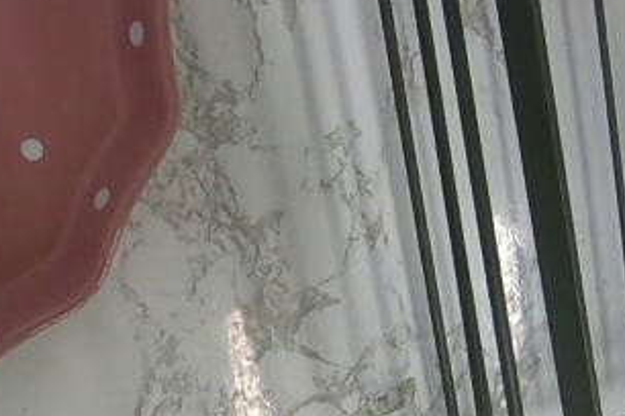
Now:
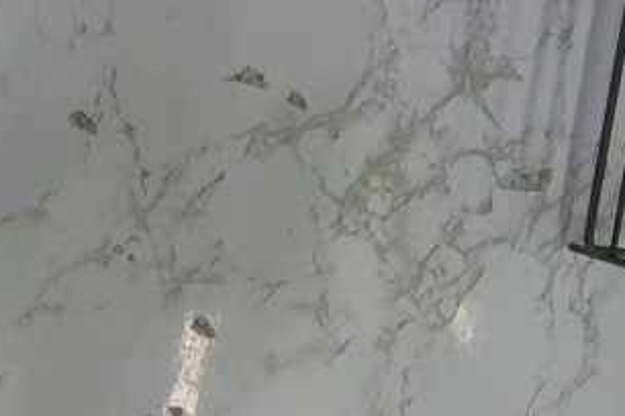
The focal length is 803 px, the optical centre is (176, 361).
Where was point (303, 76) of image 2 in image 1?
[73, 413]
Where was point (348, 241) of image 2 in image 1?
out of view
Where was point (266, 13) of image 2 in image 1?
[4, 368]
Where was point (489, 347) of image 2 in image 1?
out of view
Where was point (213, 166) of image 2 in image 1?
out of view
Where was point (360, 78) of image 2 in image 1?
[142, 386]
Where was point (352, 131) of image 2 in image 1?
out of view
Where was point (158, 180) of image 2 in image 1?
out of view
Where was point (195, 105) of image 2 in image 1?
out of view
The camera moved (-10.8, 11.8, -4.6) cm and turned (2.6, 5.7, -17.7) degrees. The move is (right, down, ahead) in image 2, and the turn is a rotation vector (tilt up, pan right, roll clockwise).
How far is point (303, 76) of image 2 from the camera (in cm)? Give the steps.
In image 1: (73, 413)
Lens distortion: small
With the camera's turn undone = (73, 413) rotated by (-2.6, -5.7, 17.7) degrees = (-26, 403)
Disparity in x = -26 - 303 = -329 px
Pixels from centre = -26 - 176 = -202 px
Depth = (focal length · move right - pixels from centre · move ahead) / disparity = (803 · (-10.8) - (-202) · (-4.6)) / (-329) = (-8672.4 - 929.2) / (-329) = -9601.6 / (-329) = 29.2 cm
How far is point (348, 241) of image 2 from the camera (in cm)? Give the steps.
In image 1: out of view, so can't triangulate
Depth by eye ≈ 31.0 cm
